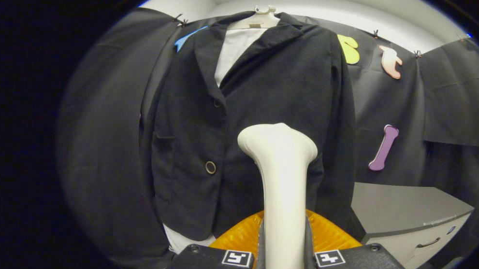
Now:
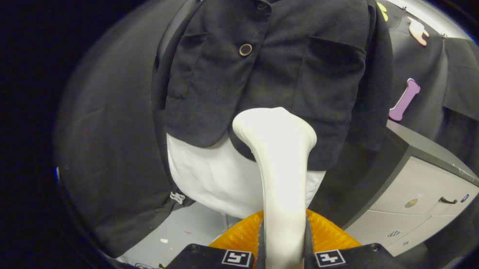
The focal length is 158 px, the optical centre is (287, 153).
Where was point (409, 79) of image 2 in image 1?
[386, 126]
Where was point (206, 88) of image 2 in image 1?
[185, 197]
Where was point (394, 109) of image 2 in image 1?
[374, 161]
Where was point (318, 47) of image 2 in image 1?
hidden
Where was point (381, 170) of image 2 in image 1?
hidden
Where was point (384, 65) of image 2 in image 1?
[345, 158]
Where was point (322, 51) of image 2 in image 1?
hidden
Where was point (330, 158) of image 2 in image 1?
hidden
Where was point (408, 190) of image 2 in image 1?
hidden
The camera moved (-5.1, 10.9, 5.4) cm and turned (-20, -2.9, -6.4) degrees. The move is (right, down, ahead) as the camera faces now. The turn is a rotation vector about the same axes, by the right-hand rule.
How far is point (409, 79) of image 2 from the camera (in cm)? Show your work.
Match in image 1: (386, 126)
Lens distortion: too large to triangulate
Depth ≈ 56.8 cm
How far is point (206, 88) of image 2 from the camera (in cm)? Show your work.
Match in image 1: (185, 197)
Lens distortion: too large to triangulate
Depth ≈ 21.7 cm
